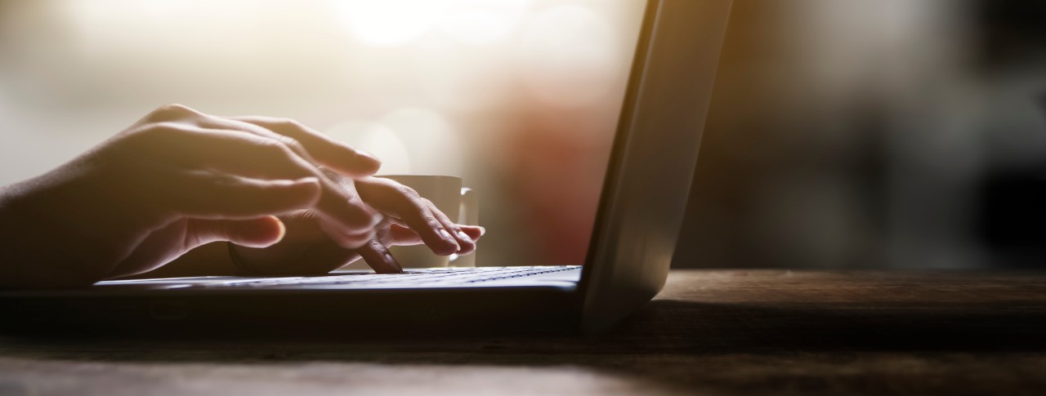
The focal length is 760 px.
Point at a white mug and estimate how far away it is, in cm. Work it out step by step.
Location: (447, 204)
Edges: (410, 268), (458, 176)
Apparent size = √((458 - 410)² + (268 - 176)²) = 104 px
True size ≈ 7.7 cm
Depth = focal length × true size / apparent size = 760 × 7.7 / 104 = 56.3 cm
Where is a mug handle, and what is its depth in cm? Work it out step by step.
Location: (467, 220)
Edges: (463, 265), (470, 188)
Apparent size = √((470 - 463)² + (265 - 188)²) = 77 px
True size ≈ 6.9 cm
Depth = focal length × true size / apparent size = 760 × 6.9 / 77 = 68.1 cm
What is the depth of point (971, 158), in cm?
98.4
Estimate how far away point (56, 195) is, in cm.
25.4
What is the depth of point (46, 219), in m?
0.258
